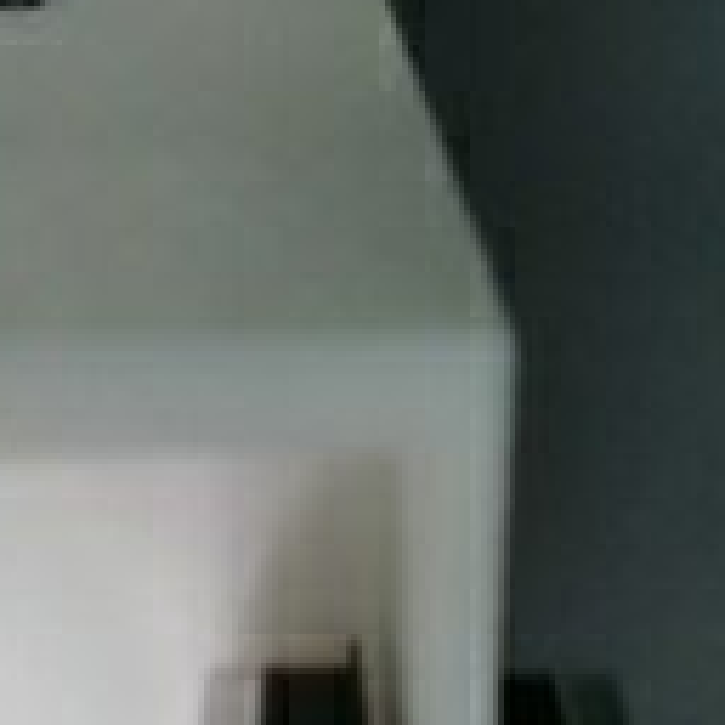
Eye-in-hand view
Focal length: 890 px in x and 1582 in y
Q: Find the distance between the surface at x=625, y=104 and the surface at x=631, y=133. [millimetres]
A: Between the surface at x=625, y=104 and the surface at x=631, y=133, the distance is 4 millimetres.
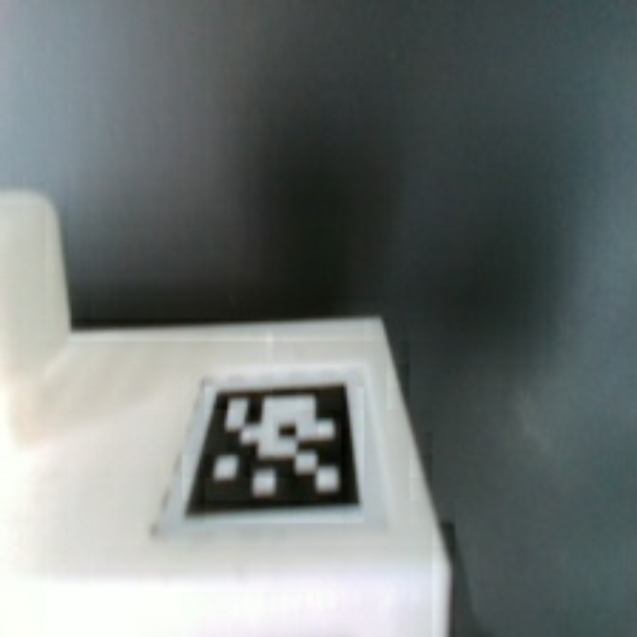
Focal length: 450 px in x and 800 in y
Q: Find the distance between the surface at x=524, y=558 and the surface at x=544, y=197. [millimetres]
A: Between the surface at x=524, y=558 and the surface at x=544, y=197, the distance is 53 millimetres.
